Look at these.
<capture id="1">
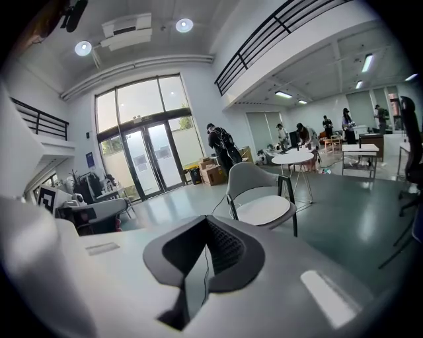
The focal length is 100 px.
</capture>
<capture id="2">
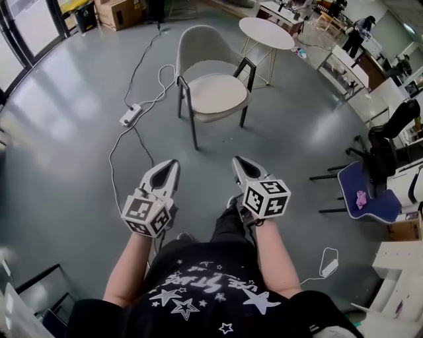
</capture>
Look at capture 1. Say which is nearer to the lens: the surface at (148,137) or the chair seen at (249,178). chair seen at (249,178)
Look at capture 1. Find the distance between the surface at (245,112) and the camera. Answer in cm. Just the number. 393
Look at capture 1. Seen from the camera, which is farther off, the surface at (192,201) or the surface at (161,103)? surface at (161,103)
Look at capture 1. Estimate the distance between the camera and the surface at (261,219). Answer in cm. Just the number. 59
